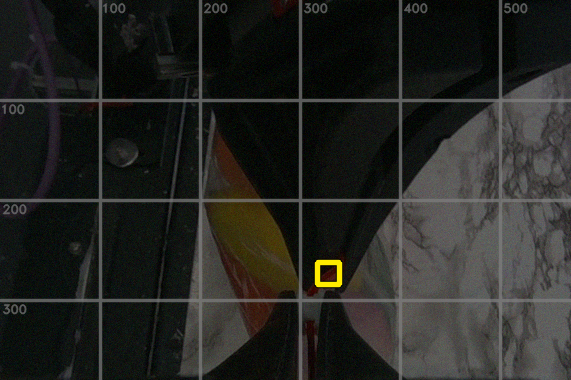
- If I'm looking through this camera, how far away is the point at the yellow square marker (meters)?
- About 0.158 m.
